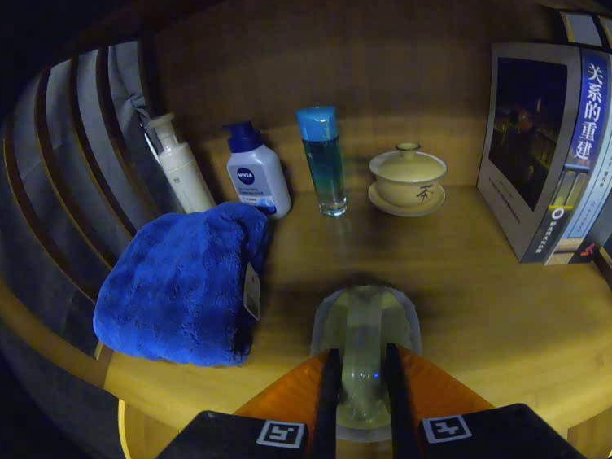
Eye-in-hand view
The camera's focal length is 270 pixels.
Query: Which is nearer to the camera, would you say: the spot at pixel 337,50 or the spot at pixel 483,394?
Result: spot at pixel 483,394
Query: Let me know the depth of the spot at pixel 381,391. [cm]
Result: 10.6
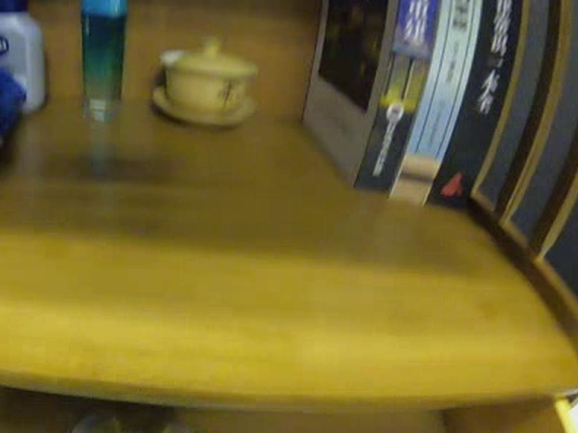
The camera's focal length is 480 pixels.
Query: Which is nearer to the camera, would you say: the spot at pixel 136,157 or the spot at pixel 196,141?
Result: spot at pixel 136,157
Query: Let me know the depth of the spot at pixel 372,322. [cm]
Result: 23.2
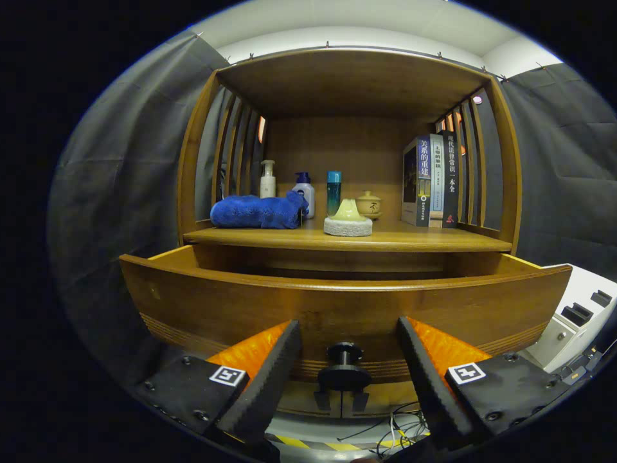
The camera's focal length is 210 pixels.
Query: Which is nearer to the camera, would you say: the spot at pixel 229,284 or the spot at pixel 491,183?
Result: spot at pixel 229,284
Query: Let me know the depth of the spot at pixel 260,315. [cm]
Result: 14.7
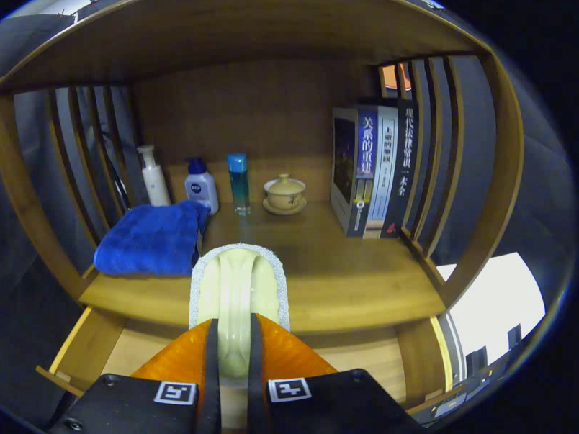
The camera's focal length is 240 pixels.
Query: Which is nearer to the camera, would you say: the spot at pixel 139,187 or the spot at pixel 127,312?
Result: spot at pixel 127,312
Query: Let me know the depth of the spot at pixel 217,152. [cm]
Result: 48.4
